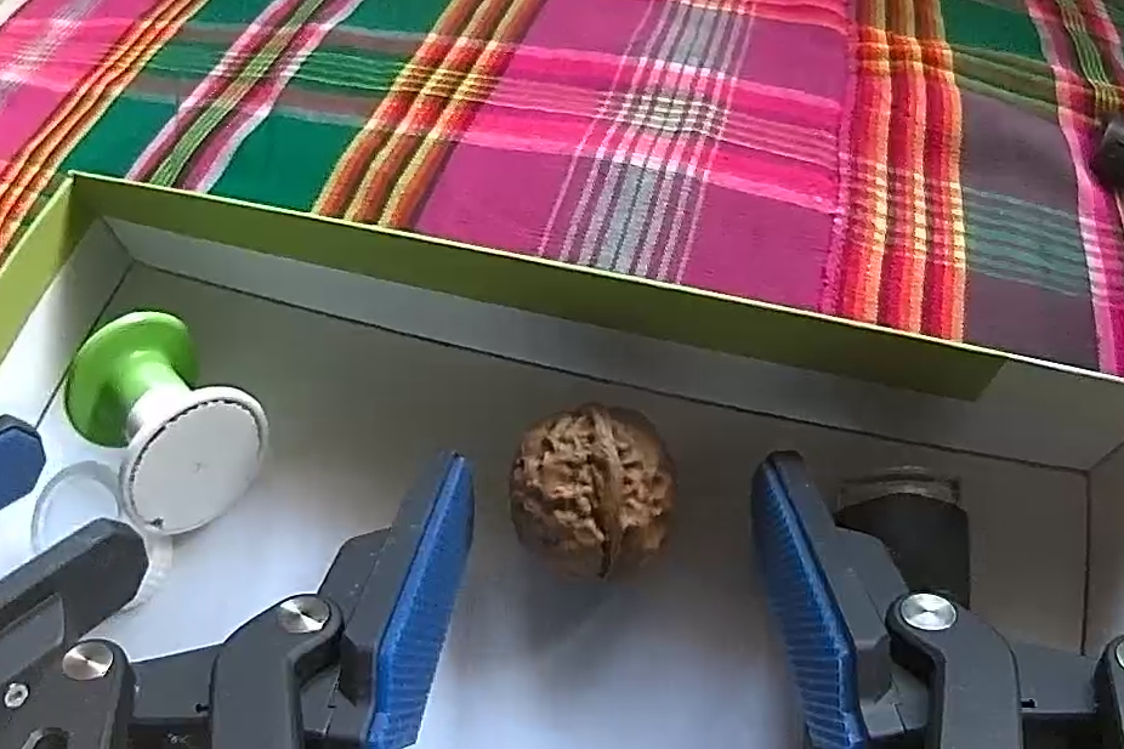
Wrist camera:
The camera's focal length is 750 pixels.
### Give me the direct distance from the dark cylinder seen at (909, 532) to the walnut seen at (591, 489). Answer in meters.
0.051

### Do you know how wide the walnut is? Answer in meters.
0.027

